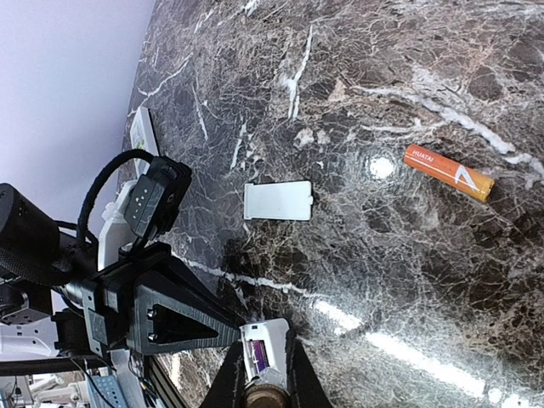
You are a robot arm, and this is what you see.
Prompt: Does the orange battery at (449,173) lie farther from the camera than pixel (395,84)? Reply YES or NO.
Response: NO

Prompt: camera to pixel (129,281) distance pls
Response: 17.5 cm

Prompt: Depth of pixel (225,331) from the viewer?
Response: 18.5 cm

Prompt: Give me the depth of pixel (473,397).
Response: 9.0 cm

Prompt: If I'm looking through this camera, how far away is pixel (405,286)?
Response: 12.7 cm

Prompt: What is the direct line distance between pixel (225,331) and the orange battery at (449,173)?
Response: 16.4 cm

